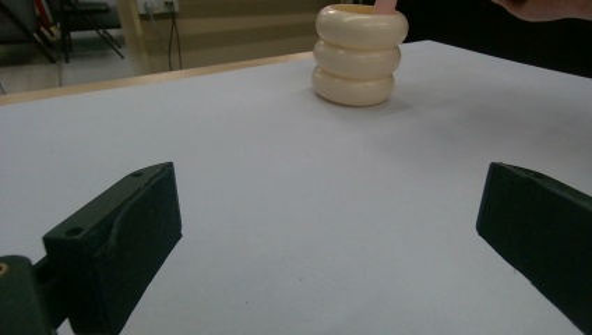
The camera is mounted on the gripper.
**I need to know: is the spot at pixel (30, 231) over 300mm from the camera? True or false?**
false

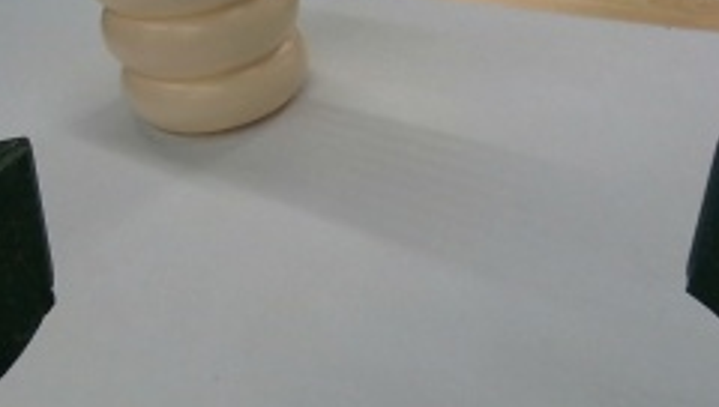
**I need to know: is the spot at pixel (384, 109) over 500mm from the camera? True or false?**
false

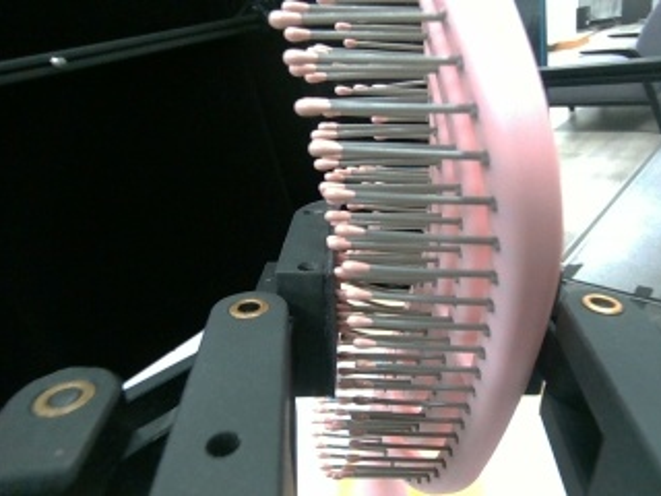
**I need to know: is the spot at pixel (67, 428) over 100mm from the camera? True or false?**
false

